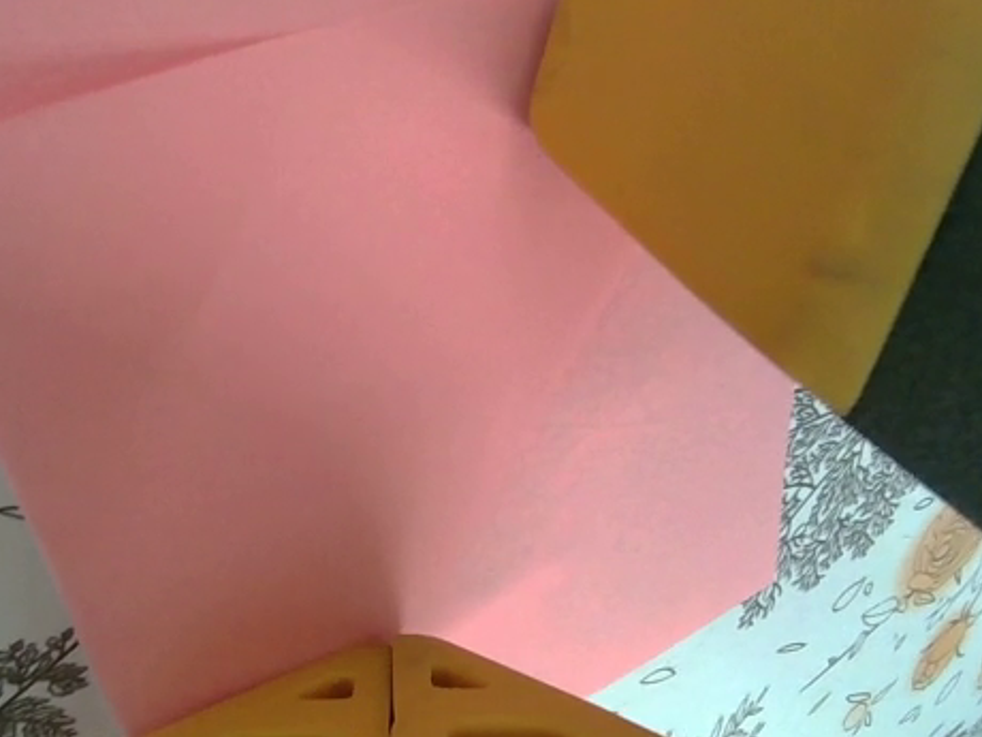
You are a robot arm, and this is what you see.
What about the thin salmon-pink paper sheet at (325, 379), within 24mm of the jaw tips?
no

